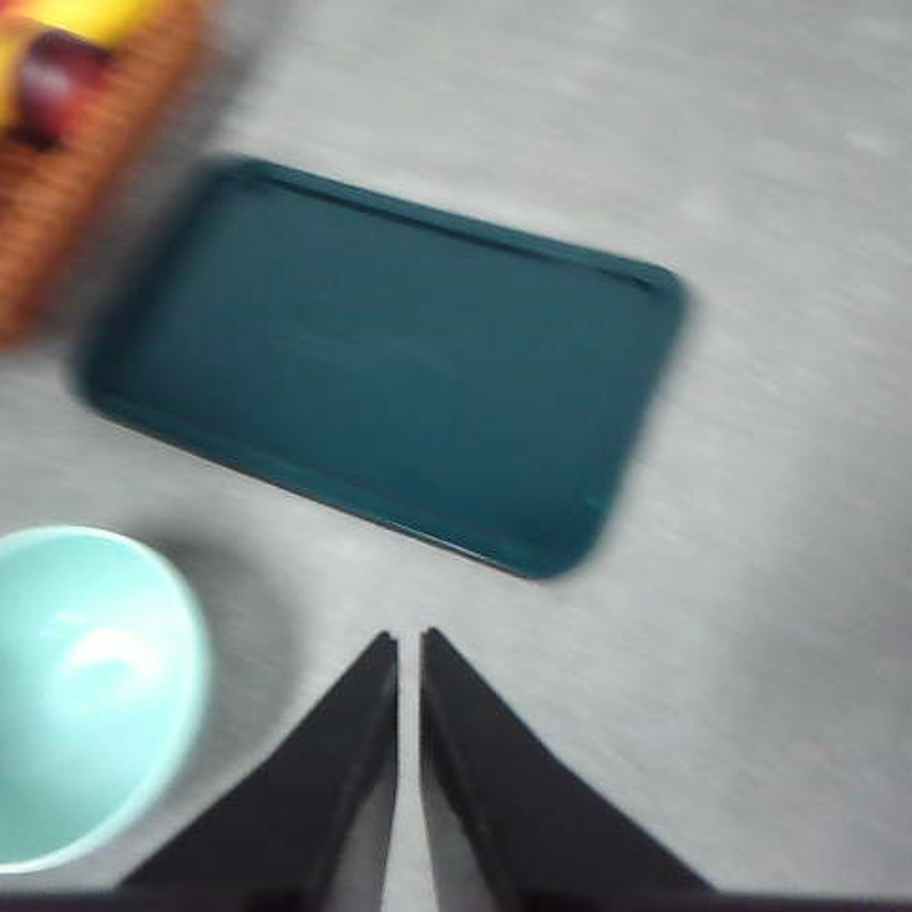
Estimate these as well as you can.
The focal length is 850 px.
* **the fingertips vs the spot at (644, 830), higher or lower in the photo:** higher
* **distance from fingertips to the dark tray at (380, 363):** 0.294 metres
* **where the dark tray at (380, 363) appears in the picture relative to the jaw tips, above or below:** above
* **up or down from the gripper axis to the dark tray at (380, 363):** down
